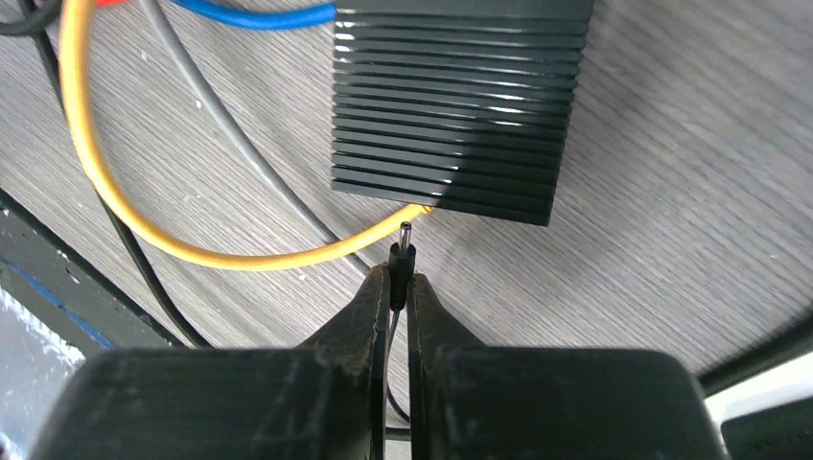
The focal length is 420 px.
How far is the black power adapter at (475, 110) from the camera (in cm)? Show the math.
Real size ≈ 6.3 cm
Opposite edges: (334, 109), (569, 112)
Apparent size = √((569 − 334)² + (112 − 109)²) = 235 px
Depth = focal length × real size ÷ apparent size = 420 × 6.3 ÷ 235 = 11.3 cm
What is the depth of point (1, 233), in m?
0.318
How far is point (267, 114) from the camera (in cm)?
17.8
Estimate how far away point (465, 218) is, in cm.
16.3
